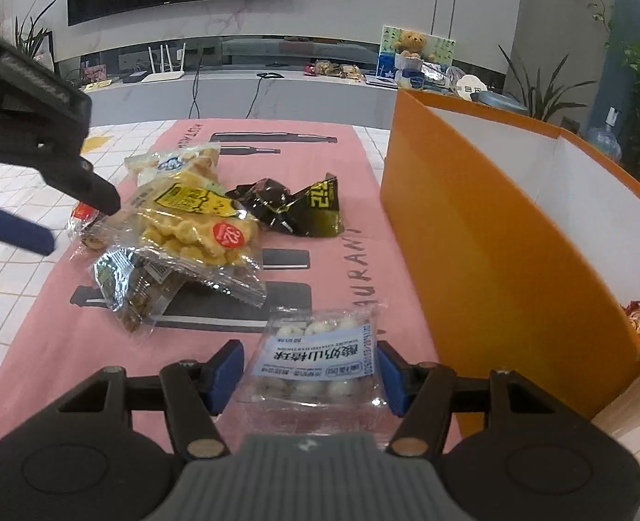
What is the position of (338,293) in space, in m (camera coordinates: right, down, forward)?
(0.013, 0.022, 0.235)

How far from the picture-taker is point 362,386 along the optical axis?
4.53 inches

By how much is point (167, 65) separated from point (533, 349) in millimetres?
1837

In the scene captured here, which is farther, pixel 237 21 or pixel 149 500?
pixel 237 21

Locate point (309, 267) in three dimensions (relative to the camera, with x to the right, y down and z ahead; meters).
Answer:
(-0.008, 0.005, 0.252)

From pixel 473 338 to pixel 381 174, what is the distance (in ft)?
0.876

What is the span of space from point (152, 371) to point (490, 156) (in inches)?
14.04

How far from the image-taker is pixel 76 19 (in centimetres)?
111.9

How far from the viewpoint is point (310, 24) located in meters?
1.385

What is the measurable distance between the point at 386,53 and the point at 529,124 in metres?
1.450

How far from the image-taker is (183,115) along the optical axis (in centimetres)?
139.5

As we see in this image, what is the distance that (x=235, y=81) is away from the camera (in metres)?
1.320

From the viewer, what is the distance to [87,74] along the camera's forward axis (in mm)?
1424

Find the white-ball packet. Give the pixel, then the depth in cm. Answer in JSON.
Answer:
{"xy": [319, 361], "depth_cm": 12.4}

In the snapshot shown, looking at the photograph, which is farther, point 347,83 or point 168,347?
point 347,83

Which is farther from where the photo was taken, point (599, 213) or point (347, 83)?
point (347, 83)

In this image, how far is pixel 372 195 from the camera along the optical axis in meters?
0.346

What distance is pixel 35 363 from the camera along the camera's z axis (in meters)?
0.157
